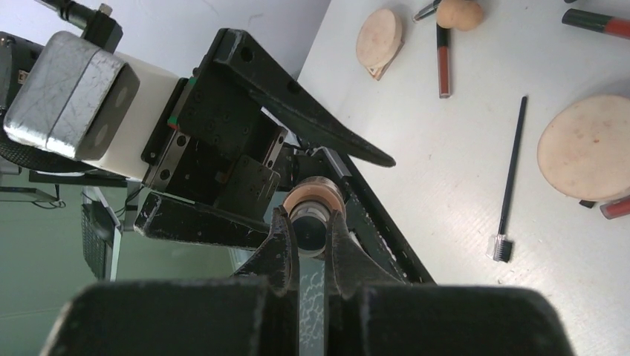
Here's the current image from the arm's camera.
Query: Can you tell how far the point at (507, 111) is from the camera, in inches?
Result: 13.6in or so.
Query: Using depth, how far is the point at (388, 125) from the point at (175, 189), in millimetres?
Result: Approximately 383mm.
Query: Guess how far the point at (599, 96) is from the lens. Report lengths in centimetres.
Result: It's about 26.3cm away.
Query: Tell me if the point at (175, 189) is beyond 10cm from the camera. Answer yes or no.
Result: Yes.
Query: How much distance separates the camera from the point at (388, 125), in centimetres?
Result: Looks like 49.5cm.
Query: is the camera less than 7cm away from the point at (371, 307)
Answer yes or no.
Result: Yes.
